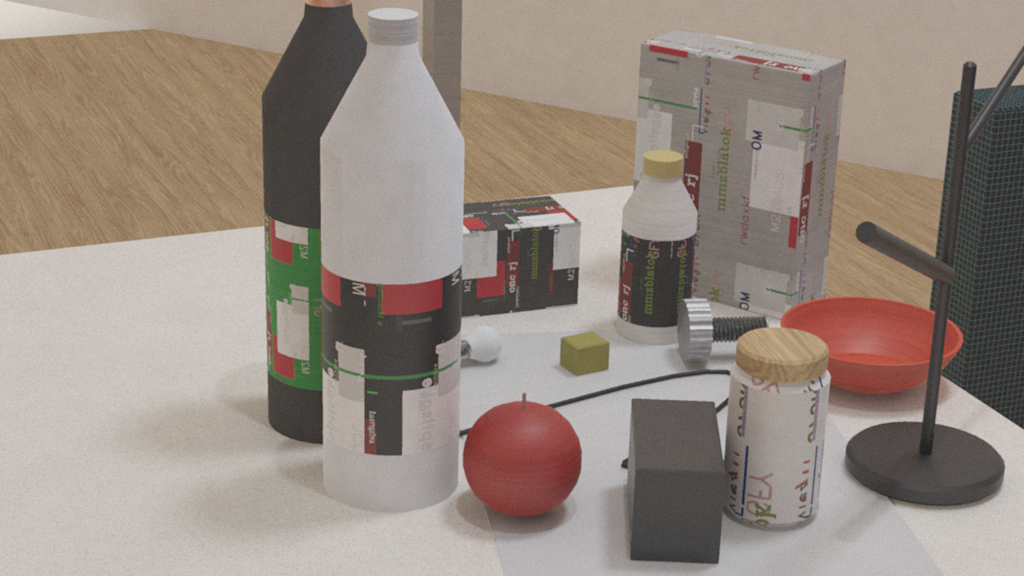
Please report the distance between the lens and the bottle at (656,252). 1.47 m
Please determine whether the jar at (776,426) is closer to the camera than the bowl at (872,340). yes
State how much farther from the camera the surface at (521,194) is than the surface at (53,388). 3.04 m
Roughly how much farther back than the surface at (396,490) is the bulb at (481,344)? 0.21 m
Could you figure out which of the surface at (1012,97) and the surface at (657,422) is farther away? the surface at (1012,97)
Range to the surface at (333,71)? 1.24 m
What distance separates the surface at (831,418) from the camera? 1.38 m
